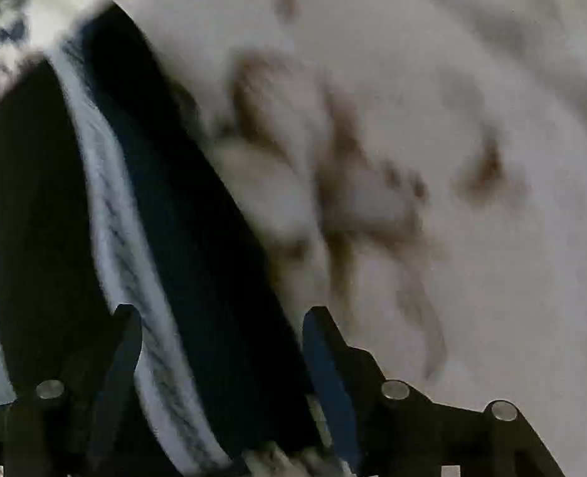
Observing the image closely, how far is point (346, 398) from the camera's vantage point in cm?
8.1

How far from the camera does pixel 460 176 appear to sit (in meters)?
0.150

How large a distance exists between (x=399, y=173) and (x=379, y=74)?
0.043m

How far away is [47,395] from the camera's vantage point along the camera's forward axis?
0.064 metres

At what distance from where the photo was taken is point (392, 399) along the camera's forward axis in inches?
3.05

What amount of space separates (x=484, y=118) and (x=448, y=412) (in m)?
0.115

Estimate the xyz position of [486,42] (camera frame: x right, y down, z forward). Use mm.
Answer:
(85, -78, 133)

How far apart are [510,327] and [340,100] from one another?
12.6 centimetres

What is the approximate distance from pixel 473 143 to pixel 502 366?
0.326 feet

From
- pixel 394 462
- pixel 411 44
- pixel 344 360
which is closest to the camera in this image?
pixel 394 462

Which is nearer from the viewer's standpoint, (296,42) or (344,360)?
(344,360)

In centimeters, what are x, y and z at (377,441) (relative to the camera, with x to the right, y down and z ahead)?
(1.8, 4.0, 6.9)

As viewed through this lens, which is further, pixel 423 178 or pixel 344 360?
pixel 423 178

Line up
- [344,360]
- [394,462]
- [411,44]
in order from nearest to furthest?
[394,462] < [344,360] < [411,44]

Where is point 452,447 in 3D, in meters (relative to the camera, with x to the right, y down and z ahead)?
(0.037, 0.045, 0.071)

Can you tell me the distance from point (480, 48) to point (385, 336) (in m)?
0.131

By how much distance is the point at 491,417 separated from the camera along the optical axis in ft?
0.241

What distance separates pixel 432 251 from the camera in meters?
0.159

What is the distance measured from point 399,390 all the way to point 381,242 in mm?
91

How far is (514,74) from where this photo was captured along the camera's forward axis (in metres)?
0.131

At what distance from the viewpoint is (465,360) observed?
15.9cm

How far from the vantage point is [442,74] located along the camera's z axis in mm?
144
